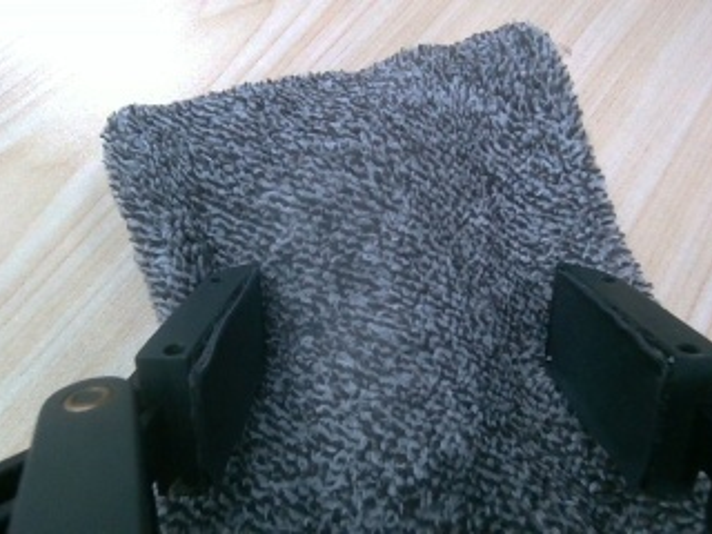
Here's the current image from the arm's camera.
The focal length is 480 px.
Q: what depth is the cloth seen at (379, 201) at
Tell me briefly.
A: It's 10.6 centimeters away.
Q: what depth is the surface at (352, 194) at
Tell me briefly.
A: It's 10.7 centimeters away.
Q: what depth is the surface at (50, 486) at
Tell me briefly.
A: It's 5.1 centimeters away.
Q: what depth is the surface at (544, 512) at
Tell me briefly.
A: It's 8.6 centimeters away.
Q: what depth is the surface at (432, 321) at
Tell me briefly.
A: It's 9.6 centimeters away.
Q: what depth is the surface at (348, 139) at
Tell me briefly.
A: It's 11.5 centimeters away.
